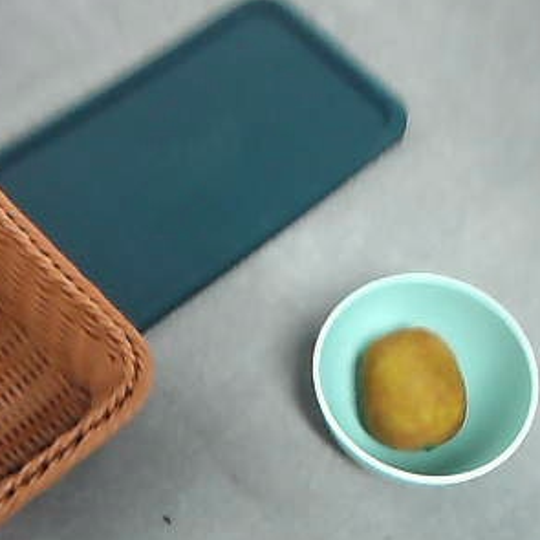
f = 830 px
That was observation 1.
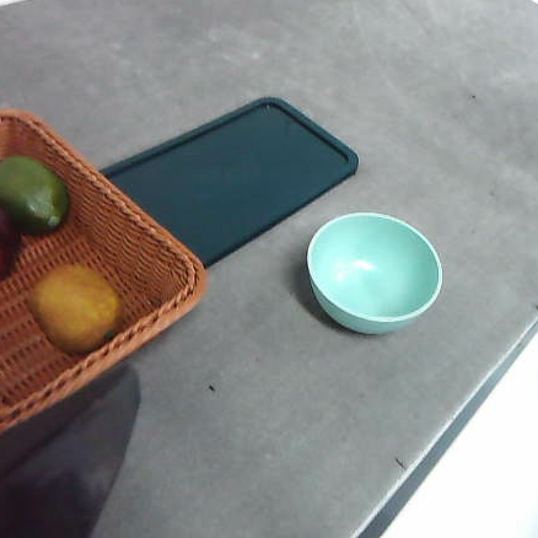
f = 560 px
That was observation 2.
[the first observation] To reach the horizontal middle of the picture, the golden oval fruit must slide left.
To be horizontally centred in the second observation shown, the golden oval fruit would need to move right.
